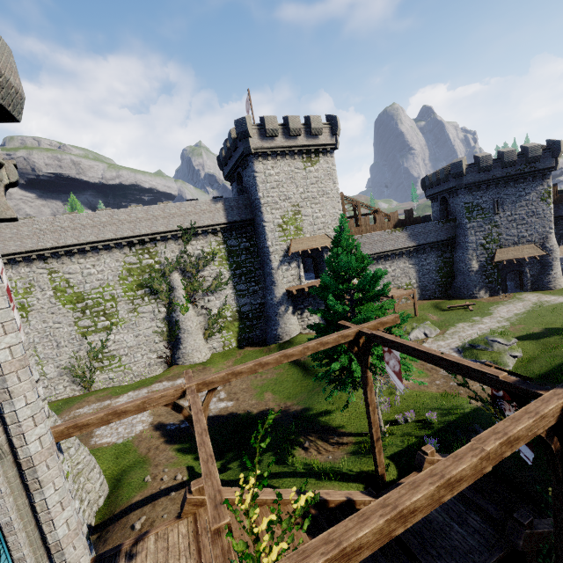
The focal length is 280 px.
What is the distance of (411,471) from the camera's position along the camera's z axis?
11.7 metres

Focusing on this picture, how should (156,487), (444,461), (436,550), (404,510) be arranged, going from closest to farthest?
(404,510)
(444,461)
(436,550)
(156,487)

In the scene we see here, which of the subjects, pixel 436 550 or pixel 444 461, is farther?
pixel 436 550

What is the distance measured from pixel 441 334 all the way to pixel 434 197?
24378mm

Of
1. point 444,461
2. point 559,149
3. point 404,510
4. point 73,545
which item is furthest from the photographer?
point 559,149

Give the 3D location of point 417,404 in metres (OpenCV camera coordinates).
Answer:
(8.04, 7.26, 16.66)

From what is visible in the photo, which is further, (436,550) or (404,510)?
(436,550)

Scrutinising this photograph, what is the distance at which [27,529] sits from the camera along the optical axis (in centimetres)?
536

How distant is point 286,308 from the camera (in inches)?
1174

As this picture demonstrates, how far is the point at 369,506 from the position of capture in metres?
3.67

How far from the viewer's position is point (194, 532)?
259 inches

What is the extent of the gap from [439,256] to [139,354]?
37.9 meters

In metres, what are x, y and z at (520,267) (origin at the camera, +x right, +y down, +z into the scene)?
(29.83, -1.70, 35.16)

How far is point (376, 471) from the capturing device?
11266mm

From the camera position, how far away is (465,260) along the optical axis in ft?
116

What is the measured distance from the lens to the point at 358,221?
3653cm

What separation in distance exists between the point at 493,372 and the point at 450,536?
5.60 meters

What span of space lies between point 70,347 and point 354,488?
2659 cm

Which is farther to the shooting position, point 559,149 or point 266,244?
point 559,149

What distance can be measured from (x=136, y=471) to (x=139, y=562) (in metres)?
10.7

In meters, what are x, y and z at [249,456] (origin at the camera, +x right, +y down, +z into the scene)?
(-1.71, 9.31, 15.02)

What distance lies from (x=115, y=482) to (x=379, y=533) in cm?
1684

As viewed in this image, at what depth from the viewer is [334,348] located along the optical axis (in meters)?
13.6
